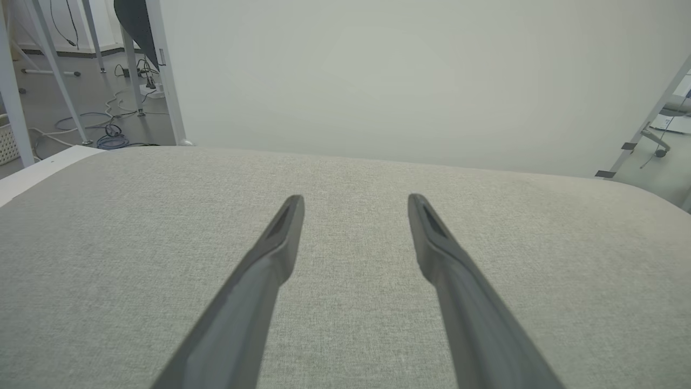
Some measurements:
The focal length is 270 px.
A string stretched from point (446, 109) to point (54, 114) would measure 195.8 cm.
Point (574, 264) has a depth from the camera of 27.8 cm.
Measured from the camera, the farther of point (54, 114) and point (414, 161) is point (54, 114).
Between point (544, 210) and point (196, 102), the greater distance from the camera belongs to point (196, 102).
From the lens, point (234, 65) is about 57.7 cm away.
The segment joining point (544, 210) and point (574, 264) has a length of 10.3 cm.
Along the camera's viewing axis, point (446, 109) is 63.8 cm out.
